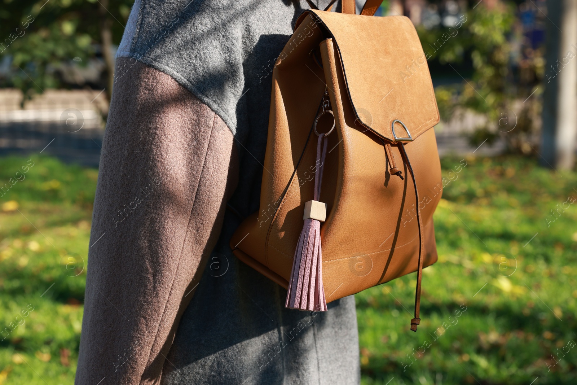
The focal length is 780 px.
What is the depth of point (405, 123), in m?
0.803
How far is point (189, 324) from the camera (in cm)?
78.5
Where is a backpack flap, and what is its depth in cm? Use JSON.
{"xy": [383, 71], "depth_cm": 79.4}
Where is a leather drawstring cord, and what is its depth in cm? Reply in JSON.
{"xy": [419, 224], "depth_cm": 80.6}
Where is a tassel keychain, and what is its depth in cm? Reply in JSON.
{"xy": [310, 240], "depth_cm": 74.5}
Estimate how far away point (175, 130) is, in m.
0.716
